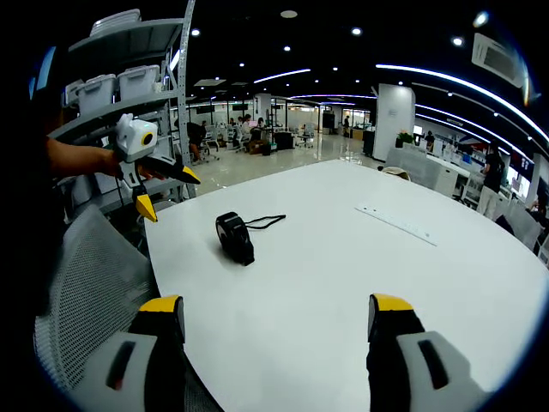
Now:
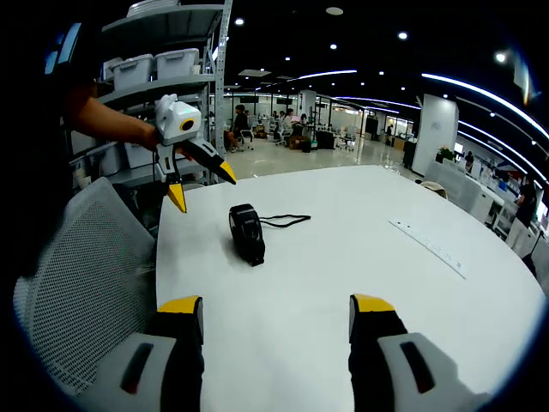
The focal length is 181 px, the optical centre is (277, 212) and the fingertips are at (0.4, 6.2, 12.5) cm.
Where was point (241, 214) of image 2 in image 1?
[228, 221]
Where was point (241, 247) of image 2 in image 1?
[231, 251]
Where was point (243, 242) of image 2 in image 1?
[233, 246]
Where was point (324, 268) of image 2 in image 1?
[308, 257]
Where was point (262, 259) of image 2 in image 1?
[253, 259]
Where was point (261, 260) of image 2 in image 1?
[252, 259]
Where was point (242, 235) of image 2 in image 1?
[232, 240]
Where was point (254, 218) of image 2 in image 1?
[240, 223]
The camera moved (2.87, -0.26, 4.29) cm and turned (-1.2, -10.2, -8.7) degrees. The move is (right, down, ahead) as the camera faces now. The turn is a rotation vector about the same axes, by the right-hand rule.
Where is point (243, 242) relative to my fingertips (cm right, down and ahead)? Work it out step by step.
Match in image 1: (233, 246)
Lens distortion: small
With the camera's turn undone = (233, 246) rotated by (1.2, 10.2, 8.7) degrees = (262, 237)
Disparity in x = 262 - 243 = 19 px
Pixels from centre = 262 - 277 = -15 px
Depth = (focal length * move right - pixels from centre * move ahead) / disparity = (181 * 2.87 - (-15) * 4.29) / 19 = (519.47 - (-64.35)) / 19 = 583.82 / 19 = 30.7 cm
Right of the camera ≈ -6.0 cm
Down from the camera ≈ 5.3 cm
Offset = (right, down, depth) - fingertips = (-6.0, 5.3, 30.7) - (0.4, 6.2, 12.5) = (-6.4, -0.9, 18.2) cm
Between the fingers? no
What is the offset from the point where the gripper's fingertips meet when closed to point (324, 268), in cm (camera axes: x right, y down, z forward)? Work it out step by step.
Match in image 1: (308, 257)
Lens distortion: too large to triangulate
Estimated depth ≈ 30.5 cm
Right of the camera ≈ 8.4 cm
Down from the camera ≈ 10.0 cm
Offset = (right, down, depth) - fingertips = (8.4, 10.0, 30.5) - (0.4, 6.2, 12.5) = (8.0, 3.8, 18.0) cm
Between the fingers? no
